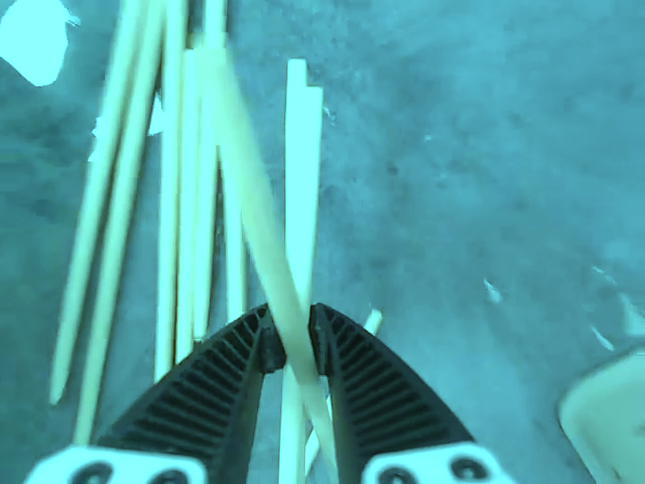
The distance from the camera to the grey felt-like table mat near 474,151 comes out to 6.0 inches.
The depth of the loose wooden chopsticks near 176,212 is 6.2 inches.
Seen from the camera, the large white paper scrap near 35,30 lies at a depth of 5.4 inches.
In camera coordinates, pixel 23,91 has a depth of 5.7 inches.
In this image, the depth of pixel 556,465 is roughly 7.7 inches.
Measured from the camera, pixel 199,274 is 6.4 inches away.
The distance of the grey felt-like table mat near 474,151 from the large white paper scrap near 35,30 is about 5.6 inches.
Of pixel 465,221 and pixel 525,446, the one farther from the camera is pixel 525,446.
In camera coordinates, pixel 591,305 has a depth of 6.7 inches.
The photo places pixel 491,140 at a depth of 5.9 inches.
